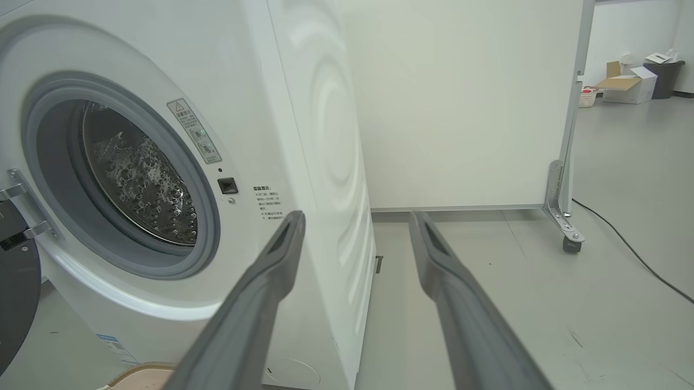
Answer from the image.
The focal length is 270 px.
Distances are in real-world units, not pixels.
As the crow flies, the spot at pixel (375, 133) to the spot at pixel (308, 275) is 64.8cm.
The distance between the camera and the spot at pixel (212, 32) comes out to 24.6cm.
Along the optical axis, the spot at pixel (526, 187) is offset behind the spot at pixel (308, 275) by 49.9cm.
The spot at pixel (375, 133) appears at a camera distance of 88.3cm.
